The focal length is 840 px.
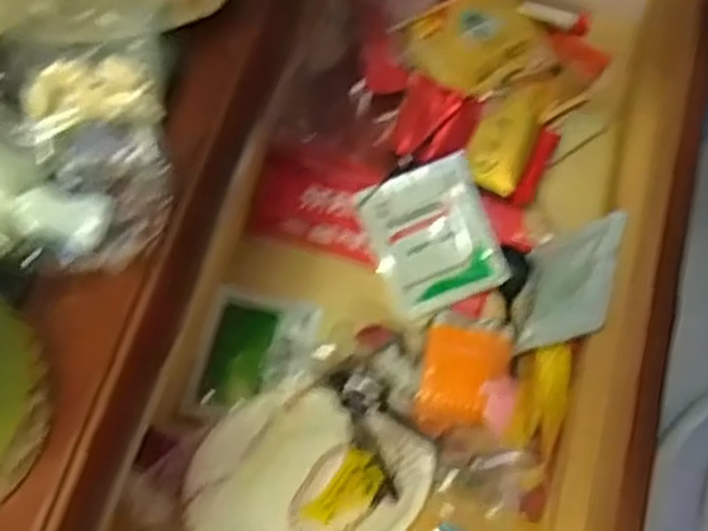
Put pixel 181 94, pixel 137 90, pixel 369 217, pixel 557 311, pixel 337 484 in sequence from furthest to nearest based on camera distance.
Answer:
pixel 369 217 → pixel 557 311 → pixel 337 484 → pixel 181 94 → pixel 137 90

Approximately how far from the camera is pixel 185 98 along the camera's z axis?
1.181ft

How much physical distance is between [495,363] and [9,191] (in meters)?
0.30

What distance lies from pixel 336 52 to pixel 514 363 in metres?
0.25

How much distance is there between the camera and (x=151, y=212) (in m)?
0.29

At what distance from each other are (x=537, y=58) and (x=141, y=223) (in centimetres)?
36.3

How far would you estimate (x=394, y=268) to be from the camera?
53.3 cm

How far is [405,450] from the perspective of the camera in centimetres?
46.1

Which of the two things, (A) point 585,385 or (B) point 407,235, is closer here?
(A) point 585,385

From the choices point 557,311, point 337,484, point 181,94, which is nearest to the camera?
point 181,94

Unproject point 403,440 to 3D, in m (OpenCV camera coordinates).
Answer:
(0.027, 0.097, 0.466)

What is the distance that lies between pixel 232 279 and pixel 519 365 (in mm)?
191

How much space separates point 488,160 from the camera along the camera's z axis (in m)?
0.52

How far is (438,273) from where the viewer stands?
1.736 feet

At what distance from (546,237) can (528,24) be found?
0.15 metres

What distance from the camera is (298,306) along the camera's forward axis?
0.54 m

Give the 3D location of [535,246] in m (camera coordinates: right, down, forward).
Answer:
(0.118, -0.012, 0.539)

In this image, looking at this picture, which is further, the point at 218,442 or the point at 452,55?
the point at 452,55

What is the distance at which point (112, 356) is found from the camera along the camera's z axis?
1.076 feet

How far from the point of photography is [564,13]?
1.931ft

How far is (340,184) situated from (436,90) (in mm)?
89

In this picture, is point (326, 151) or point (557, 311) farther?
point (326, 151)

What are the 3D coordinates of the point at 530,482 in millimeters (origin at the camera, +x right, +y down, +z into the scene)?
(100, 122, 473)
